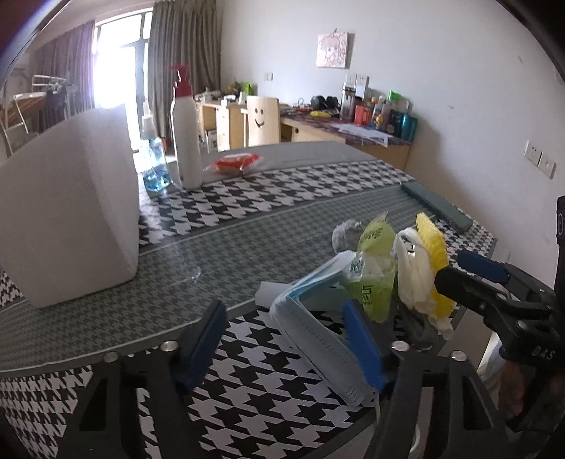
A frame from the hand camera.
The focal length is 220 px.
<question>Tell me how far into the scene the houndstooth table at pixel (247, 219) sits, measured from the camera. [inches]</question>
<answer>10.1 in</answer>
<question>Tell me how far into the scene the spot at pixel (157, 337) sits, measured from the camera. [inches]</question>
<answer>5.4 in</answer>
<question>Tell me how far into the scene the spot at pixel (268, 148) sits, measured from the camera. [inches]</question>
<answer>18.6 in</answer>
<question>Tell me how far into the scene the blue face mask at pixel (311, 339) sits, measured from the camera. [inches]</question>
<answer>4.5 in</answer>
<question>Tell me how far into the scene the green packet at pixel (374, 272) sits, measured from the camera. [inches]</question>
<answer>4.5 in</answer>
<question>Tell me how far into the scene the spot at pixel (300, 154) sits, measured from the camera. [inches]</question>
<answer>18.0 in</answer>
